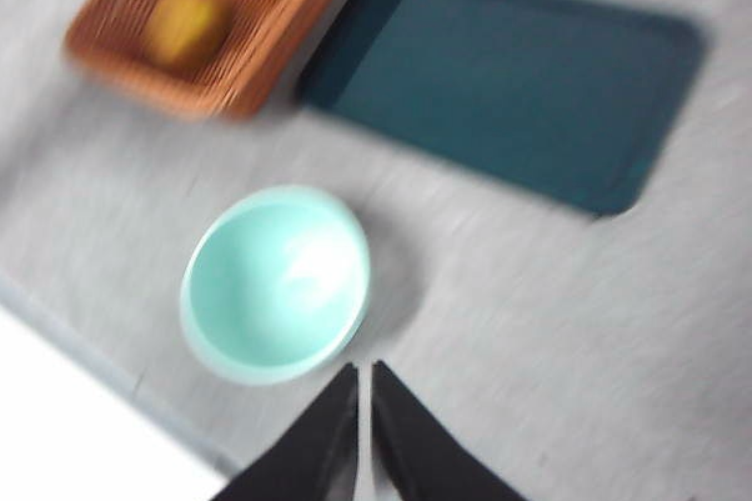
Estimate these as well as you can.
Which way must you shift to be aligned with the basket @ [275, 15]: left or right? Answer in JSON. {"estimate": "left"}
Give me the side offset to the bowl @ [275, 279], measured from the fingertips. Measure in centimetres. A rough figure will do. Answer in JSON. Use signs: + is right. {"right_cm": -6}
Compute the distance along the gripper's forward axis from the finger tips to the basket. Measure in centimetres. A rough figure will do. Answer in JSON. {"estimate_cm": 34}
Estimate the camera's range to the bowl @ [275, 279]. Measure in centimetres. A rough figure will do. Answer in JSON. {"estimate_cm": 41}
